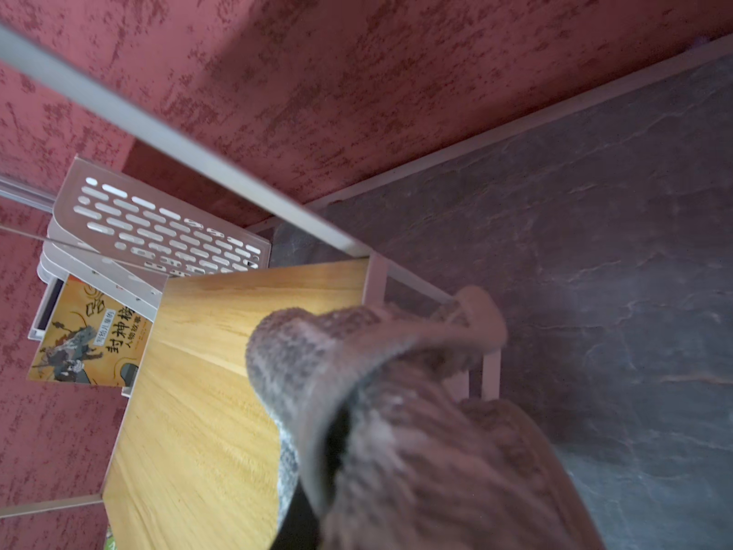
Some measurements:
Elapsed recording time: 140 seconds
Prompt: Please report the distance between the lens and the surface at (78, 191). In m, please.
Response: Roughly 0.320 m.

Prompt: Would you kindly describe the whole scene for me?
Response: A fuzzy grey-beige cloth is held close to the camera over a wooden surface with a pale metal frame. A white organizer and an orange illustrated book stand at the far side of the surface. Behind them is a mottled red wall, and a dark grey, marble-like floor is visible on the right.

Prompt: So which is further, the spot @ (198, 380) or the illustrated book @ (88, 347)?
Response: The illustrated book.

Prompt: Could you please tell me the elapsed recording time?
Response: The elapsed recording time is 140 seconds.

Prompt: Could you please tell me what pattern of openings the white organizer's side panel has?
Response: Rows of rounded, elongated slots

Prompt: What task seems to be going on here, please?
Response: Handling a fuzzy cloth, possibly wiping the shelf

Prompt: Please report the distance between the lens and the perforated white file organizer @ (169, 228). In m, please.
Response: Roughly 0.390 m.

